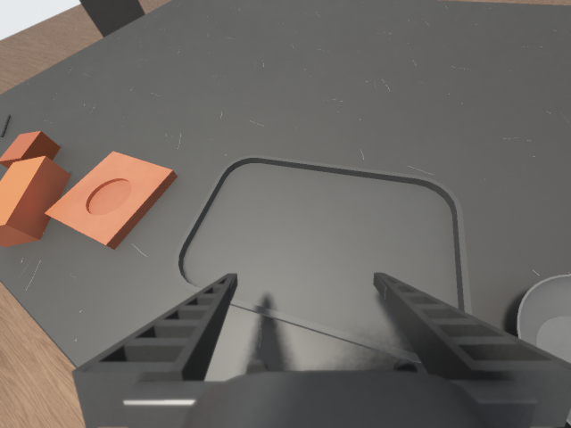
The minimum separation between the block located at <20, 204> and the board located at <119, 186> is 0.5 centimeters.
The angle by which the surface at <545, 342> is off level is 0 degrees.
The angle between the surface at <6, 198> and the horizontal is 0 degrees.
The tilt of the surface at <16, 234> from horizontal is 89 degrees.
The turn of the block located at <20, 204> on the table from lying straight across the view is 81 degrees.
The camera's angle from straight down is 33 degrees.
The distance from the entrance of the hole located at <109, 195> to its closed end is 0.4 centimeters.
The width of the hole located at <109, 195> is 4.5 centimeters.
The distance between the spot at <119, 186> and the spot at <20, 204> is 7.9 centimeters.
